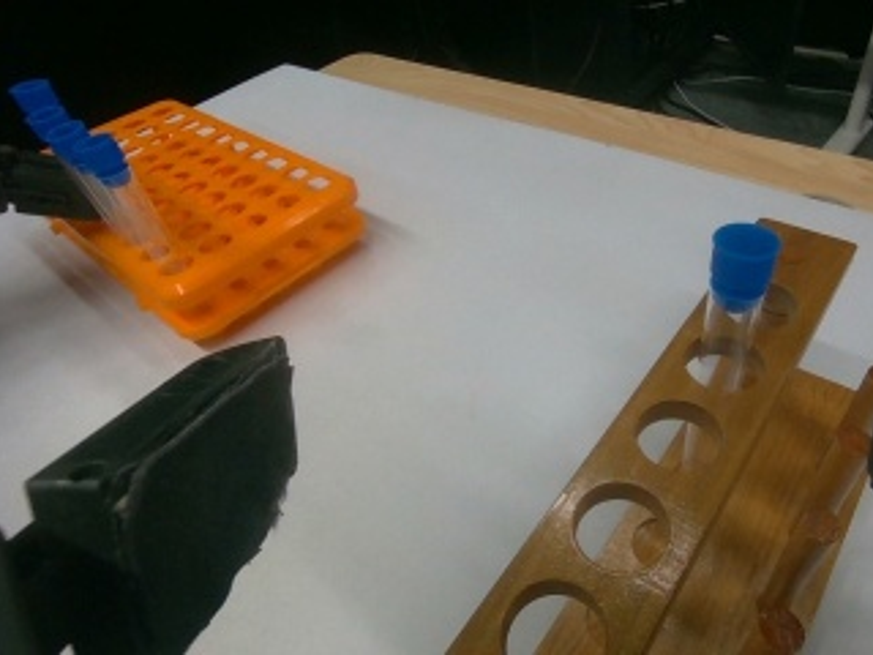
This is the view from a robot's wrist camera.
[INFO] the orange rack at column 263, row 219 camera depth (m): 0.333
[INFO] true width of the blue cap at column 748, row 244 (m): 0.015
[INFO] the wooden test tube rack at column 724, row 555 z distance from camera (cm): 20.3
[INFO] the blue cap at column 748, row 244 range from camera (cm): 14.8
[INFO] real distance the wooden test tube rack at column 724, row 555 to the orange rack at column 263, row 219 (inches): 11.3
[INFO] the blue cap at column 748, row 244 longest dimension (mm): 22
